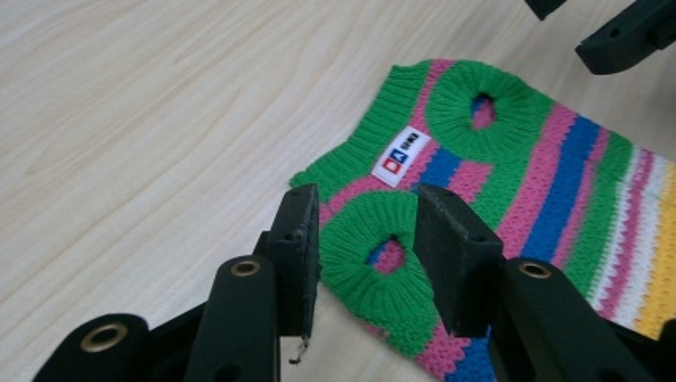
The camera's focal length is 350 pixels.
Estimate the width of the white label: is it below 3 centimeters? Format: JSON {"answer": true}
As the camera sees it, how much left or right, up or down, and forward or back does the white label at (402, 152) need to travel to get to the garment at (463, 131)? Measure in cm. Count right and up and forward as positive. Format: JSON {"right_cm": 3.5, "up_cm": 1.2, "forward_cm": 0.8}
